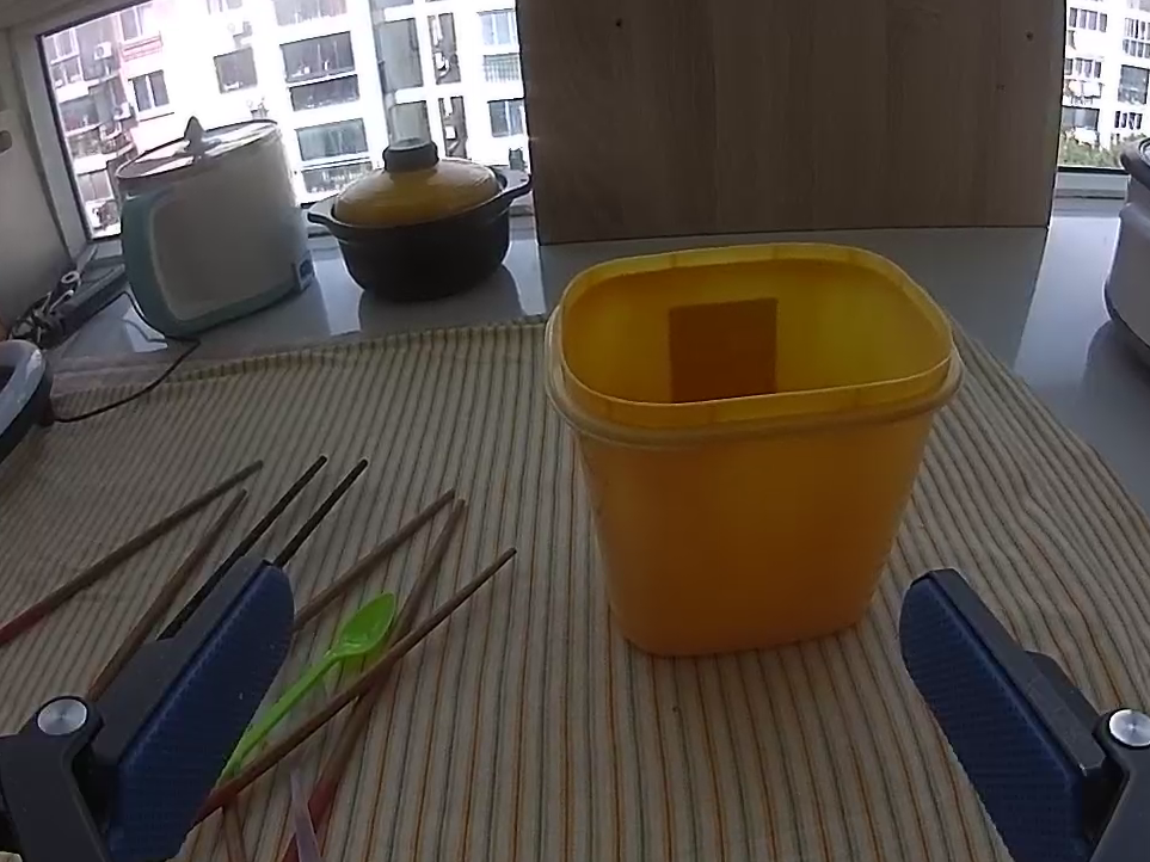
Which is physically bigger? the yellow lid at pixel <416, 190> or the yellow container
The yellow container, I'd say.
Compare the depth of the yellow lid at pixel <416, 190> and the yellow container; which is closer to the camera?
The yellow container is nearer.
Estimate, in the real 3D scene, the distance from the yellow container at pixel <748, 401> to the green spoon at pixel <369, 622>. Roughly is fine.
I'd say 21 cm.
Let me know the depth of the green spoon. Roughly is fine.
Maybe 31 cm.
